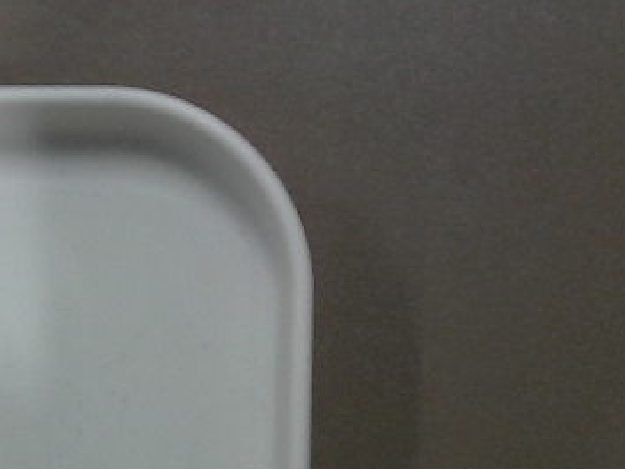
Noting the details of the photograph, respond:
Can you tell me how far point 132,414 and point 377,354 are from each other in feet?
0.15

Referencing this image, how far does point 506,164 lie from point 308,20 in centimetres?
4.4

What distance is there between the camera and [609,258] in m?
0.15

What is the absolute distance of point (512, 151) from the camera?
0.15m

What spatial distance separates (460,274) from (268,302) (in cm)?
3.5

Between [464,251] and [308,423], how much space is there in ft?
0.14

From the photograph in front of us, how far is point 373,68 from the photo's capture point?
0.15 metres

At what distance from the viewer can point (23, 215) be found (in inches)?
5.60

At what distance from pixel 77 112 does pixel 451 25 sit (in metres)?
0.07

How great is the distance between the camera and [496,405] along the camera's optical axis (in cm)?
15.0

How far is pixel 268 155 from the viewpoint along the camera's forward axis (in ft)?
0.49

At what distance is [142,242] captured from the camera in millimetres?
144

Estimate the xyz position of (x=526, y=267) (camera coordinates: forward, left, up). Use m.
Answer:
(0.150, -0.038, -0.006)

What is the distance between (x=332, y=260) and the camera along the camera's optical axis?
150mm

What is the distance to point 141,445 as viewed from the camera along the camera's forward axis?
14.3 centimetres

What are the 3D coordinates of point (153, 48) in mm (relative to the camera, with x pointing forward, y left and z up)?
(149, 29, 34)

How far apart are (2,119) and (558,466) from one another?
116 mm

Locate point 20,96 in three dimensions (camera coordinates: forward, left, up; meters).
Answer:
(0.138, 0.050, 0.024)
